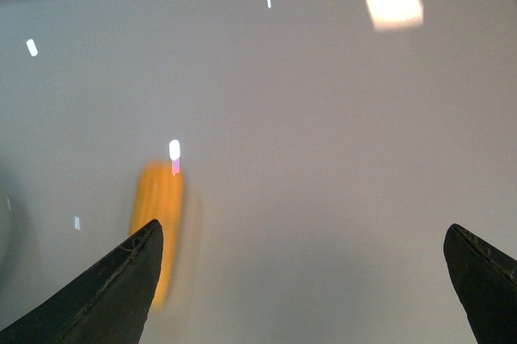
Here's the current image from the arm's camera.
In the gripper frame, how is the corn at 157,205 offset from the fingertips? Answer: left 11.7 cm, down 12.6 cm, forward 17.4 cm
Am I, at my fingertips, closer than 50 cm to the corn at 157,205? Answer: yes
